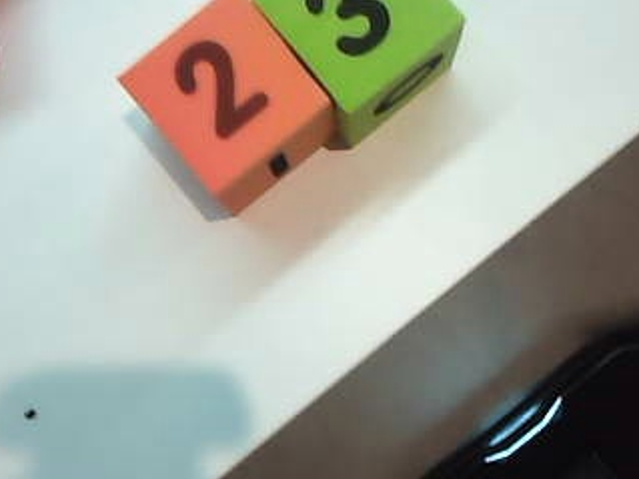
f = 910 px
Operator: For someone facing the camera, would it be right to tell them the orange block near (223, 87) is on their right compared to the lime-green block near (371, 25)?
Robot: yes
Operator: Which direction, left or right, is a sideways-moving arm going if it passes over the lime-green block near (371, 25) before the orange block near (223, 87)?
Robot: left
